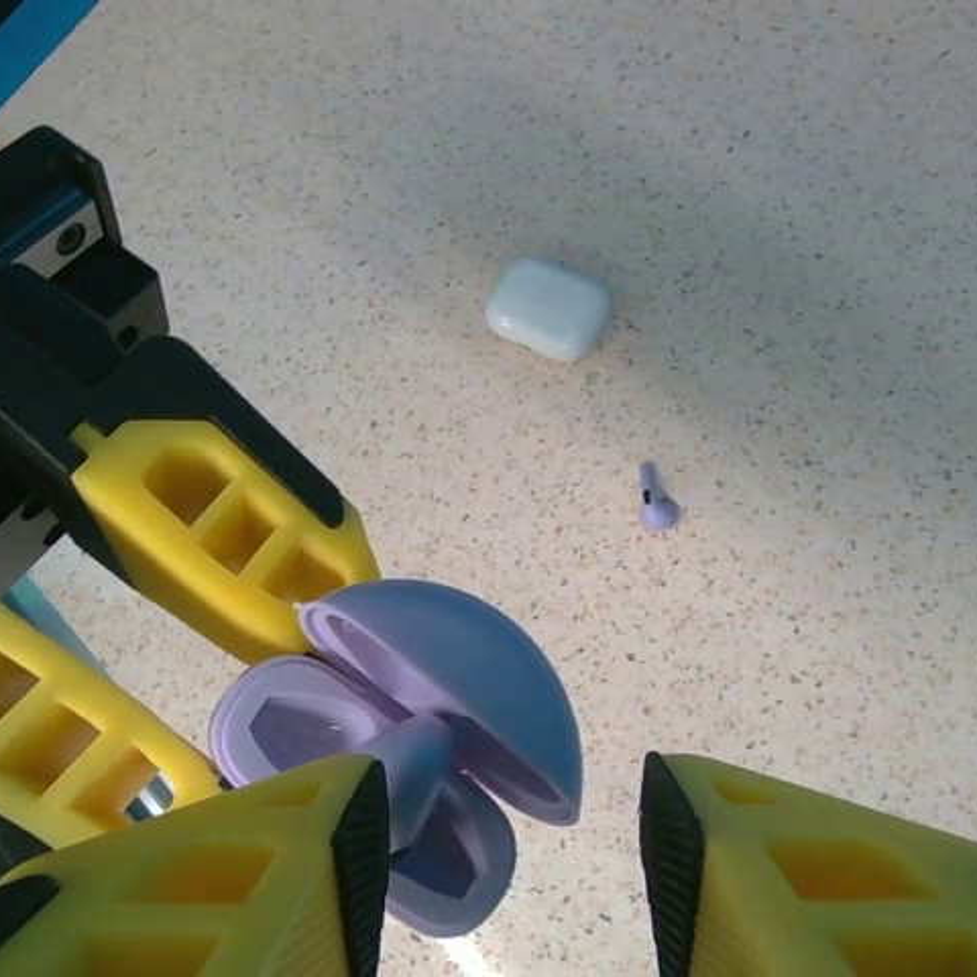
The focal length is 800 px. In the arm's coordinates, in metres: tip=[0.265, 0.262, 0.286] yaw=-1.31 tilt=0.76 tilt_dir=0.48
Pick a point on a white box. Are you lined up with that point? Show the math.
White box: pixel (550, 306)
Where the gripper would land if it went straight down: (531, 785)
Offset right in the picture ≈ -0.030 m (as if seen from straight overhead; perspective puts the point's pixel right of the landing spot)
Offset up in the picture ≈ 0.205 m
Picture right, in the arm's axes = (cos(yaw), sin(yaw)) = (cos(-1.31), sin(-1.31)) = (0.258, -0.966)
Picture up, in the arm's axes = (-sin(yaw), cos(yaw)) = (0.966, 0.258)
Move = offset right × picture right + offset up × picture up = -0.030 × (0.258, -0.966) + 0.205 × (0.966, 0.258) = (0.190, 0.082) m
Goal = tip + move = (0.265, 0.262) + (0.190, 0.082) = (0.455, 0.344) m
Distance to move = √(0.190² + 0.082²) = 0.207 m
Lined up (within 0.02 m)? 0.207 ≥ 0.02, so no
